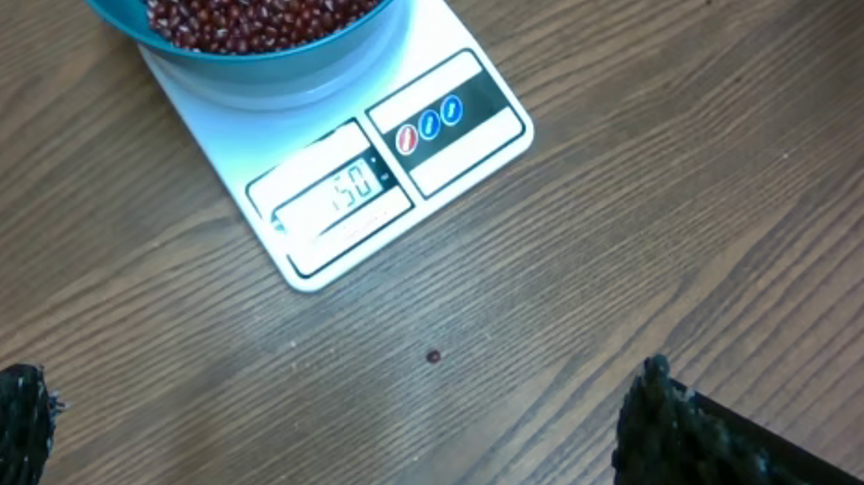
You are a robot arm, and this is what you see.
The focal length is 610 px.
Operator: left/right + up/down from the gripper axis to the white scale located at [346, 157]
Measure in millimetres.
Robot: right 1 millimetre, down 49 millimetres
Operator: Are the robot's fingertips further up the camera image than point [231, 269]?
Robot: no
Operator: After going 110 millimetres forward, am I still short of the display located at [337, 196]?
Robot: yes
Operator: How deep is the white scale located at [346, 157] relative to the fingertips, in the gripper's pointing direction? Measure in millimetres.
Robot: approximately 212 millimetres
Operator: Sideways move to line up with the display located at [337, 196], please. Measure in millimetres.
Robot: left 4 millimetres
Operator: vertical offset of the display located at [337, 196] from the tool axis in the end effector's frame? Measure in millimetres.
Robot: down 66 millimetres
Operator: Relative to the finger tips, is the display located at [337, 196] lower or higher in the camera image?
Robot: higher
